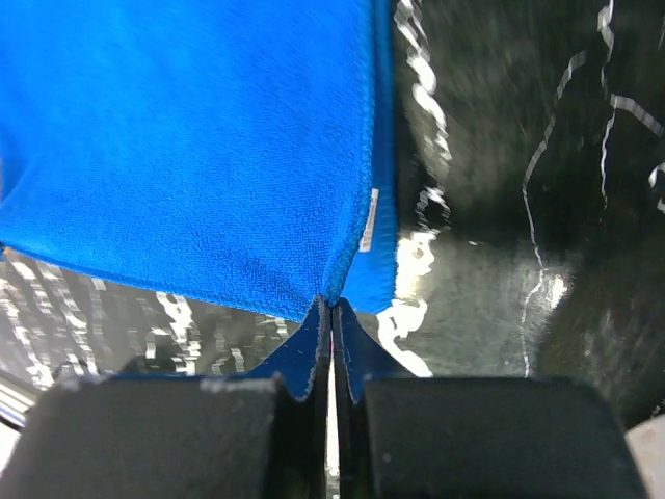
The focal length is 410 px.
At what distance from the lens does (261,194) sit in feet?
0.617

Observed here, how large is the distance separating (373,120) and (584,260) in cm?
9.2

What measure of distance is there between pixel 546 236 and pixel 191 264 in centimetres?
16.4

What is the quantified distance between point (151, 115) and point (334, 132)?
10.8 cm

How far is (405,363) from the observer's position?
8.6 centimetres

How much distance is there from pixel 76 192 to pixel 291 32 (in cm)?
17.6

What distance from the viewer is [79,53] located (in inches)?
8.92

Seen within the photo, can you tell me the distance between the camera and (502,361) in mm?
174

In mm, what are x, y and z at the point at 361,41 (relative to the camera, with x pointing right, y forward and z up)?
(9, 150, 79)

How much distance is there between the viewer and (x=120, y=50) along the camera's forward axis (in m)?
0.211

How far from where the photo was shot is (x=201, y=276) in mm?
207

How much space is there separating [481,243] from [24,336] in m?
0.522

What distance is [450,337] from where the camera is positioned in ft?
0.600

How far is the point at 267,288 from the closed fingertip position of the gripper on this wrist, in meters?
0.051

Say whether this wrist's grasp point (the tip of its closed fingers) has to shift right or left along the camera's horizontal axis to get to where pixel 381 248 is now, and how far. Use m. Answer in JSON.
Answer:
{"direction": "right", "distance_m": 0.022}

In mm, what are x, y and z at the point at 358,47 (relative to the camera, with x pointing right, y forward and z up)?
(8, 151, 77)

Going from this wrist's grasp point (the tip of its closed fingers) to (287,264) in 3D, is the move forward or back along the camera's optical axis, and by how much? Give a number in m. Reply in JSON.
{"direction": "forward", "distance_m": 0.035}

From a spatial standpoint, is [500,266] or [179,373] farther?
[179,373]

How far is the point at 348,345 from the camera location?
0.321 feet

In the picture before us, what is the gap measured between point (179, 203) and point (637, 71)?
19.6cm

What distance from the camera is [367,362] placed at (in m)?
0.087

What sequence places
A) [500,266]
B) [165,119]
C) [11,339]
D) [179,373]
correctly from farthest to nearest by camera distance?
1. [11,339]
2. [179,373]
3. [165,119]
4. [500,266]

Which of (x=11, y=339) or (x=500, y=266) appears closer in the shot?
(x=500, y=266)

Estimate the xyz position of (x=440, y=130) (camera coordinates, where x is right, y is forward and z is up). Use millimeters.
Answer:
(39, 152, 46)

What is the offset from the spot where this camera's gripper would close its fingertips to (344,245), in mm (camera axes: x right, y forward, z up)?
(5, 14, 23)

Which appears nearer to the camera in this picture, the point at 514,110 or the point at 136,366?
the point at 514,110

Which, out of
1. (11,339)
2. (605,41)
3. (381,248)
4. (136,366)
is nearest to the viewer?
(605,41)
